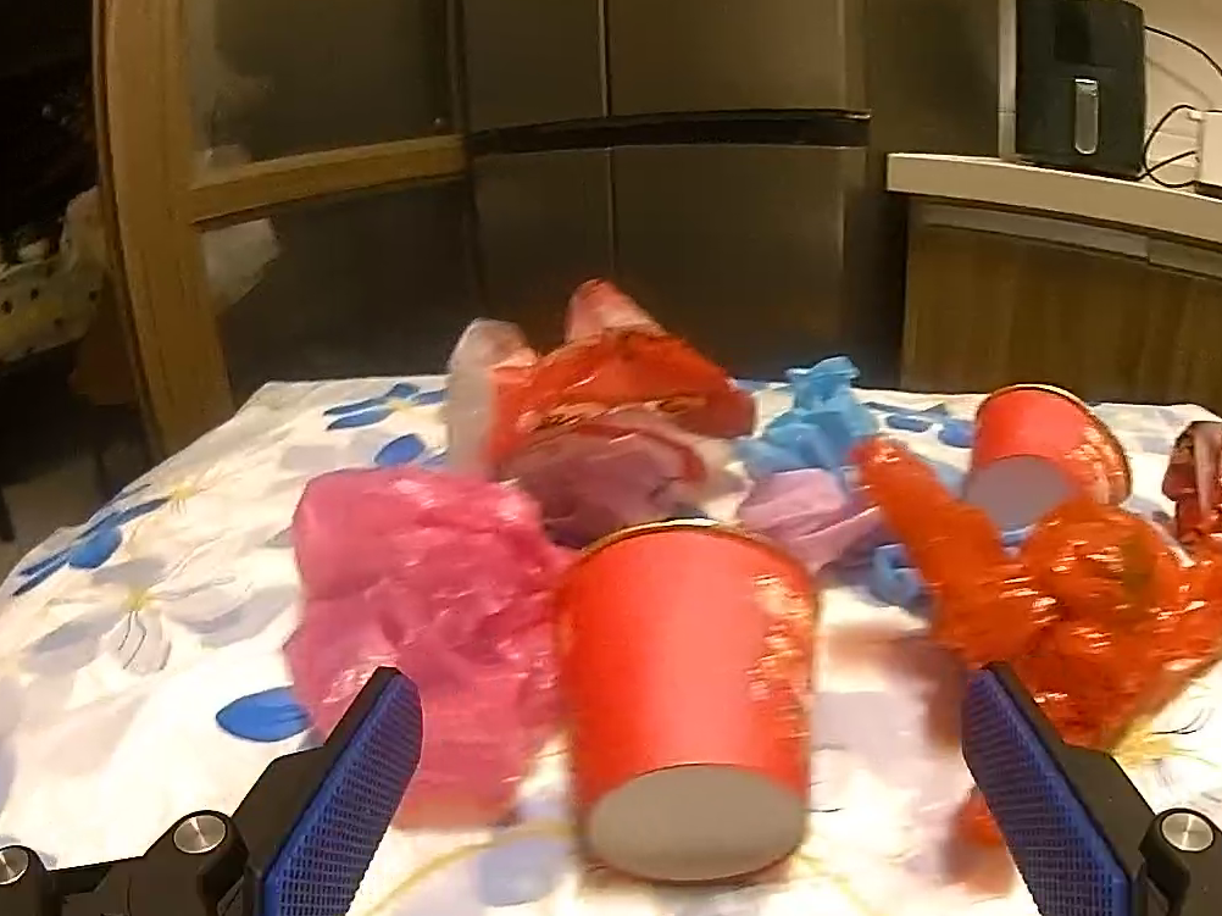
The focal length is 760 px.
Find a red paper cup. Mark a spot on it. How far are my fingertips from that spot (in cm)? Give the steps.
Where the fingertips would meet: at (687, 678), depth ≈ 13.1 cm
Red paper cup: at (683, 622), depth ≈ 18.6 cm
Ahead = object depth - fingertip depth = 18.6 - 13.1 = 5.5 cm
Right of the fingertips ≈ -0.1 cm
Down from the fingertips ≈ 0.0 cm
Total distance = √(ahead² + right² + down²) = √(5.5² + (-0.1)² + 0.0²) = 5.5 cm
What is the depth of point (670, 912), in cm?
16.4
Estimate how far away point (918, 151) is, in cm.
96.3
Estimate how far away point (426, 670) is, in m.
0.179
